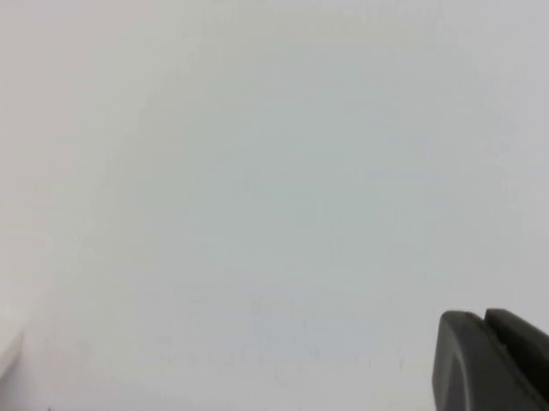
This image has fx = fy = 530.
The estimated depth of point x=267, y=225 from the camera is 25.4 inches.
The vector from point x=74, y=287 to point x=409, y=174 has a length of 16.5 inches.
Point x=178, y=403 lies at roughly 26.1 inches from the camera.
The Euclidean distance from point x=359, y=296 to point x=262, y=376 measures 6.3 inches.
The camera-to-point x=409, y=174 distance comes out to 25.6 inches.
